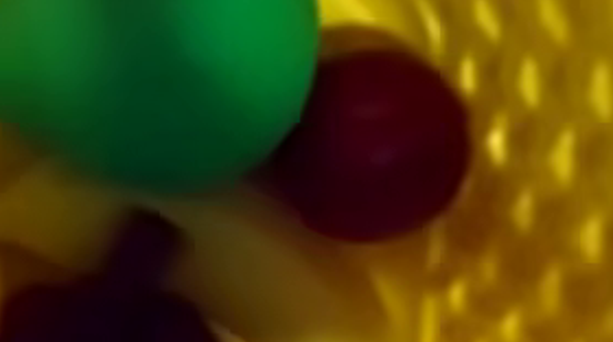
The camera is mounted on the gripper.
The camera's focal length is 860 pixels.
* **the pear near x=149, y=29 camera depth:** 154 mm.
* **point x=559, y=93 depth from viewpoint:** 175 mm.
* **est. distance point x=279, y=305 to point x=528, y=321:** 60 mm.
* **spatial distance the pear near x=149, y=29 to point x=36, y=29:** 24 mm.
